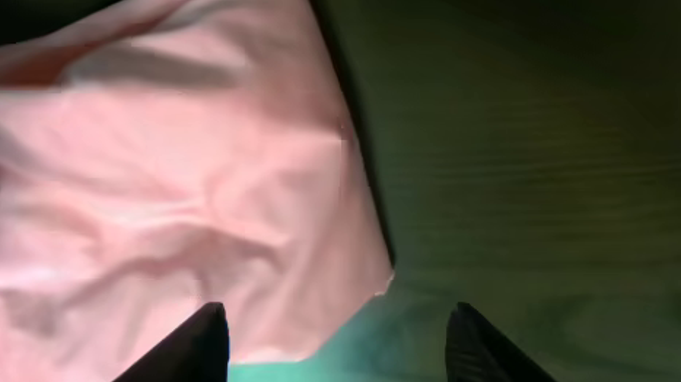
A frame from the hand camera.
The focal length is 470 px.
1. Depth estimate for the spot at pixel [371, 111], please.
228 millimeters
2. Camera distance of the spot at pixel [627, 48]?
228 millimeters
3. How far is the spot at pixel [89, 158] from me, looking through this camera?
204 millimeters
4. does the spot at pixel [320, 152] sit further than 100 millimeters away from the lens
yes
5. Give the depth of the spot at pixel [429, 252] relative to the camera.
245 millimeters
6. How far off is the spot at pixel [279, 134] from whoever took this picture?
205 millimeters
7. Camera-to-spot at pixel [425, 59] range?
224 millimeters
